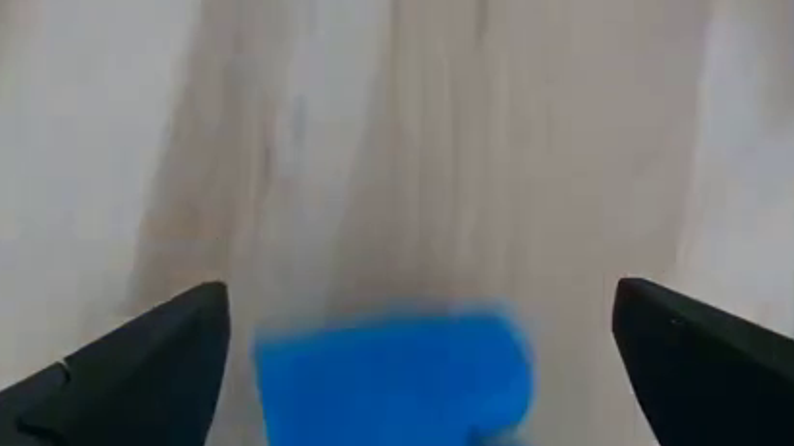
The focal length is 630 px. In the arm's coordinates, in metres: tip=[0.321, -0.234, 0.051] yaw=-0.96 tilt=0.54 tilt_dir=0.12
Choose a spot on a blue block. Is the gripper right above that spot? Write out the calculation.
Blue block: pixel (395, 416)
Spot straight below the gripper: (345, 291)
Error right in the image ≈ 0.003 m
Error up in the image ≈ -0.024 m
Image right, in the arm's axes = (cos(yaw), sin(yaw)) = (cos(-0.96), sin(-0.96)) = (0.574, -0.819)
Image up, in the arm's axes = (-sin(yaw), cos(yaw)) = (0.819, 0.574)
Move = error right × image right + error up × image up = 0.003 × (0.574, -0.819) + (-0.024) × (0.819, 0.574) = (-0.018, -0.016) m
New position = tip + move = (0.321, -0.234) + (-0.018, -0.016) = (0.303, -0.250) m
Distance to move = √((-0.018)² + (-0.016)²) = 0.024 m
Lined up (within 0.02 m)? 0.024 ≥ 0.02, so no
